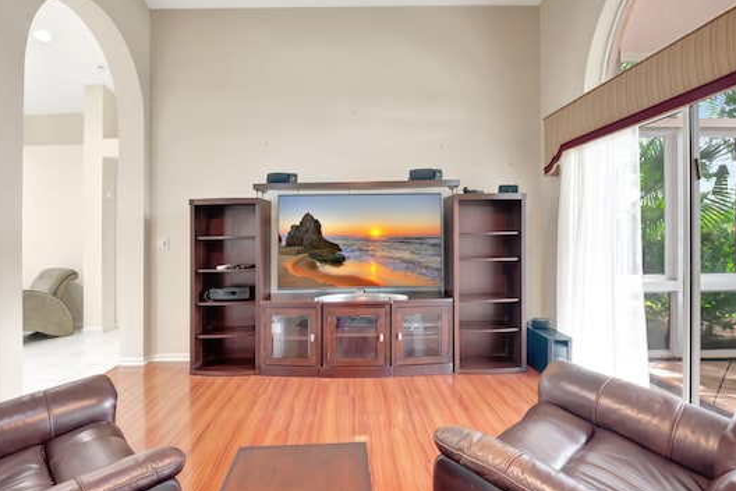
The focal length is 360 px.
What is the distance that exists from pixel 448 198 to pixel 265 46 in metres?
2.33

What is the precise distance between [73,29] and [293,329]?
3.79 metres

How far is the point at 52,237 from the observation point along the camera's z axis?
189 inches

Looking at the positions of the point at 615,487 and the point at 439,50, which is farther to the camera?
the point at 439,50

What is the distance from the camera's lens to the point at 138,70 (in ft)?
10.6

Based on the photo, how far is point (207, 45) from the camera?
3449mm

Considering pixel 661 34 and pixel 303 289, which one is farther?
pixel 303 289

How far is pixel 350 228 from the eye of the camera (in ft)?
10.8

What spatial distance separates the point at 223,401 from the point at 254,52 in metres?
3.17

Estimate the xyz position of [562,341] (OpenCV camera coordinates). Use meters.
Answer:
(1.58, 0.78, 3.07)

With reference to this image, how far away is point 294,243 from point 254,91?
1587 mm

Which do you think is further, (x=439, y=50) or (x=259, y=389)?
(x=439, y=50)

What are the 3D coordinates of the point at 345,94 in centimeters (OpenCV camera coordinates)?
(-24, -150, 353)

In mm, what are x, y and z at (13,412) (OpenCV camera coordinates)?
(-1295, 606, 1253)

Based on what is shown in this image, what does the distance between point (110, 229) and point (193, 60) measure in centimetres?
272

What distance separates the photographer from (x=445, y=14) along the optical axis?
3.54 m

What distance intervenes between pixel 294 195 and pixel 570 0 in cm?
287

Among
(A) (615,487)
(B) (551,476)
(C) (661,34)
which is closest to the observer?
(B) (551,476)

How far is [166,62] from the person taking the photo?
3.44 metres

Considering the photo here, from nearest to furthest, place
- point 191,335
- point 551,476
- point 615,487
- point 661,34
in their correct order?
1. point 551,476
2. point 615,487
3. point 661,34
4. point 191,335

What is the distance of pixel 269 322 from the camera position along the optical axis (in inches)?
123

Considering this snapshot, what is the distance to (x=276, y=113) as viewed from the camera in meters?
3.50

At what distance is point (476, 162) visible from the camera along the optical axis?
364 cm
